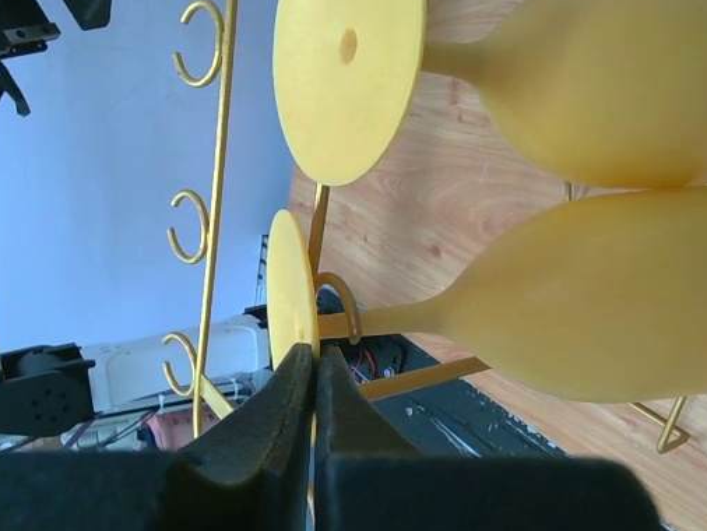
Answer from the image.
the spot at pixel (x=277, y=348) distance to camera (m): 0.181
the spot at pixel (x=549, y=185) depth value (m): 0.482
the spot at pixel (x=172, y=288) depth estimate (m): 0.889
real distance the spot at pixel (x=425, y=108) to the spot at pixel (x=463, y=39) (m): 0.079
